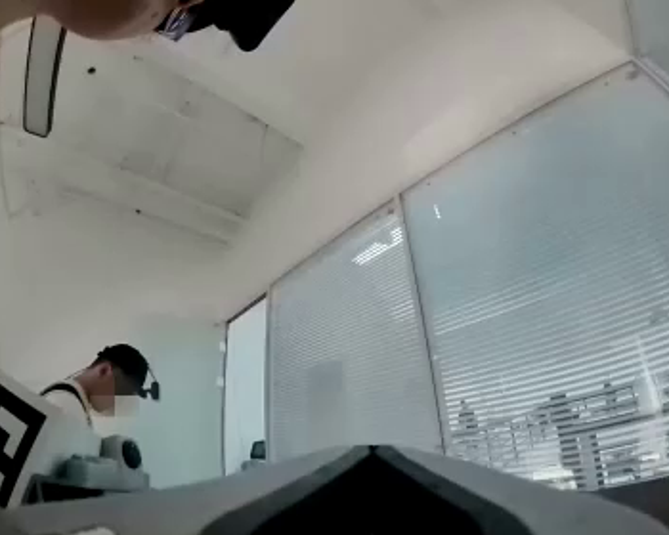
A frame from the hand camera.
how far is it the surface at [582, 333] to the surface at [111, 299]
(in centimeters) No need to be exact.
I get 317cm.
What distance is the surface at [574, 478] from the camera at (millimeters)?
501mm.
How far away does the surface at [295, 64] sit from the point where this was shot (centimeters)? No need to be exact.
The depth is 204cm.
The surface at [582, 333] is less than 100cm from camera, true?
Yes.
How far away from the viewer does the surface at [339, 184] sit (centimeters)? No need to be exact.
Depth: 181cm.
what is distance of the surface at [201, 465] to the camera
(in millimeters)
Approximately 1989mm.
